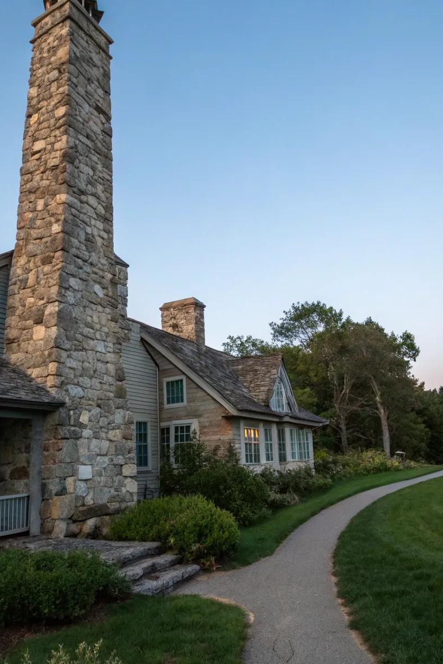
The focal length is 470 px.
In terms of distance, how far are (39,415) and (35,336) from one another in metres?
1.70

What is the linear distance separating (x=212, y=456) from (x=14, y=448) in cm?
679

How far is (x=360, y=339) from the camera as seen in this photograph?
120ft

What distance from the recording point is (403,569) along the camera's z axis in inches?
285

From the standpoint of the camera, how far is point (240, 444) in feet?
53.4

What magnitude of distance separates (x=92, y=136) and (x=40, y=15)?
3.51 m

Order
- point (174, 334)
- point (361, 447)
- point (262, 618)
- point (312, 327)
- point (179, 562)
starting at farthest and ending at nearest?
point (312, 327) → point (361, 447) → point (174, 334) → point (179, 562) → point (262, 618)

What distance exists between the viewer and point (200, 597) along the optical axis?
21.2 ft

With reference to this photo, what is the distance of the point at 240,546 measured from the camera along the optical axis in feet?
31.2

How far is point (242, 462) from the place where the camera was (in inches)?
634

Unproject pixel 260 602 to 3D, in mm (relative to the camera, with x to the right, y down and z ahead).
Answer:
(533, 3721, 6557)

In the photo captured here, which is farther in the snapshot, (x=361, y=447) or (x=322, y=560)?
(x=361, y=447)

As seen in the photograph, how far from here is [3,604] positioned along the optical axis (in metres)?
5.39

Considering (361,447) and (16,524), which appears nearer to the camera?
(16,524)

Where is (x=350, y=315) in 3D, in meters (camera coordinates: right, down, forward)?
(12.44, -1.55, 46.36)

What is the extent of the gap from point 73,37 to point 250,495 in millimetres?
12512

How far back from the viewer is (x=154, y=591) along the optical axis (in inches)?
261

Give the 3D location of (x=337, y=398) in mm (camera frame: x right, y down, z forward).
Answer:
(9150, 5289, 37913)

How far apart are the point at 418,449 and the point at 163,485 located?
30.2 metres

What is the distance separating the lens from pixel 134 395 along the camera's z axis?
1642 cm

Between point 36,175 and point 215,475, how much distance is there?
8.76 m

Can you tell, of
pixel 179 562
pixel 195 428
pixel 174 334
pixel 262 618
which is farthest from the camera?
pixel 174 334

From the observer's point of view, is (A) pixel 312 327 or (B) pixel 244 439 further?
(A) pixel 312 327
